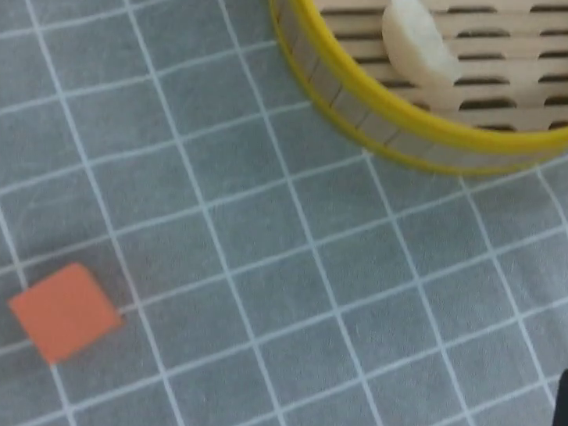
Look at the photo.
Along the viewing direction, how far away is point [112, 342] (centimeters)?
approx. 36.4cm
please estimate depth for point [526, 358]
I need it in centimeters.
approx. 38.9cm
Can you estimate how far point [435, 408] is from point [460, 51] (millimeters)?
approx. 196mm
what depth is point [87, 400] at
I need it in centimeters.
approx. 35.7cm
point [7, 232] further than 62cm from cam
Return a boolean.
false
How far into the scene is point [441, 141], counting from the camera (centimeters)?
approx. 34.4cm
